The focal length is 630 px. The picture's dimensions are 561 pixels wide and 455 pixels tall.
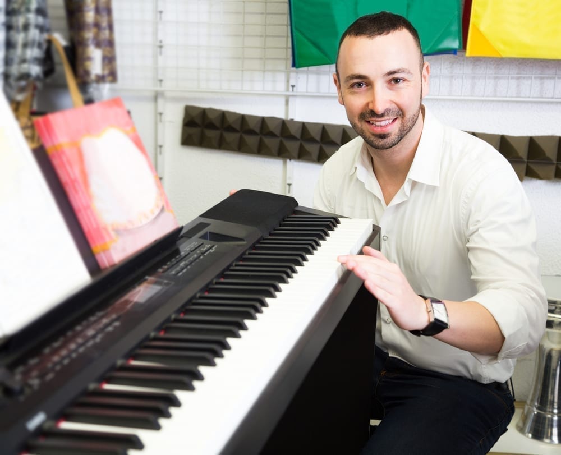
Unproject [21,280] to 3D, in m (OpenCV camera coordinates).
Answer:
(-0.24, 0.05, 0.58)

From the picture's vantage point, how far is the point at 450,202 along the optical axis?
4.63 feet

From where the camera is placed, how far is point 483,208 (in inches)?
52.4

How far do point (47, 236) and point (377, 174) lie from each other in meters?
1.10

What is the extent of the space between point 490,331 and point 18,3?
93cm

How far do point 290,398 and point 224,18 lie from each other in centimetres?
187

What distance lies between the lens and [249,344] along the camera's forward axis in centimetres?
69

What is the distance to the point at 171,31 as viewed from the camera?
207 cm

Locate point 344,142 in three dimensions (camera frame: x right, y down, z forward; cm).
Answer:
(23, -31, 231)

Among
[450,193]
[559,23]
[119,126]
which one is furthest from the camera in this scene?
[559,23]

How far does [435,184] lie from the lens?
143cm

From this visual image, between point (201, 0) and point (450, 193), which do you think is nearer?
point (450, 193)

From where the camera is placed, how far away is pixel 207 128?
2.41 meters

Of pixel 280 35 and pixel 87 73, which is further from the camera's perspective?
pixel 280 35

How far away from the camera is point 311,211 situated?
4.18ft

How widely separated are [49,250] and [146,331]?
0.13 meters

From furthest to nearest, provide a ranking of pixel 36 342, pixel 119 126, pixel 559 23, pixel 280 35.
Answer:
pixel 280 35
pixel 559 23
pixel 119 126
pixel 36 342

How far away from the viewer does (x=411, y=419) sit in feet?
4.28

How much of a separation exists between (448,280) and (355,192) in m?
0.33

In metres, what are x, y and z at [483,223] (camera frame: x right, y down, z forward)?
(0.42, -0.01, 1.31)

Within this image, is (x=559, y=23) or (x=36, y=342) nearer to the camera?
(x=36, y=342)

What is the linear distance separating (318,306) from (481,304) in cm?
45

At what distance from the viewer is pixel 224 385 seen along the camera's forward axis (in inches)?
24.0
